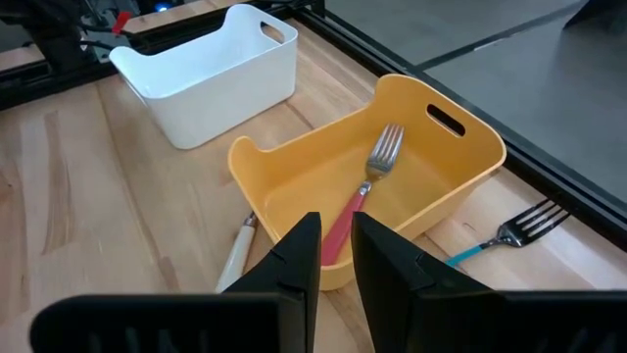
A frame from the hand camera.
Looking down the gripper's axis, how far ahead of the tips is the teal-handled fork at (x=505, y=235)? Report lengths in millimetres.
149 millimetres

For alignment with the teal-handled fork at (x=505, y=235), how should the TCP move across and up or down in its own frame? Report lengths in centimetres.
16.0 centimetres right, 9.4 centimetres down

